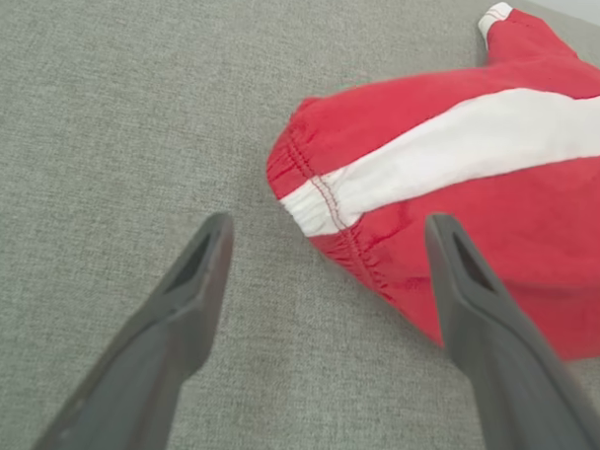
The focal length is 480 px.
- distance from camera to the spot at (269, 209) (centimeters): 19.8
- the spot at (537, 221) vs the spot at (391, 347) farther: spot at (391, 347)
- larger camera distance the spot at (231, 37) or the spot at (130, 262): spot at (231, 37)
- distant one of the spot at (488, 294), the spot at (39, 95): spot at (39, 95)
